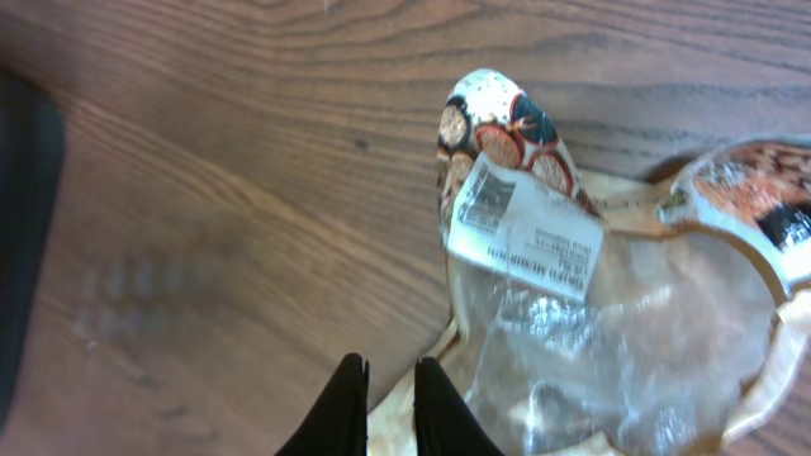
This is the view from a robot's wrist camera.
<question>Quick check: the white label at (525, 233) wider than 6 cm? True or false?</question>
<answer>False</answer>
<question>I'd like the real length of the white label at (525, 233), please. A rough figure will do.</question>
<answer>Approximately 5 cm</answer>
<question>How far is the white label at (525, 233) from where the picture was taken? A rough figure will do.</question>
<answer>Approximately 14 cm</answer>
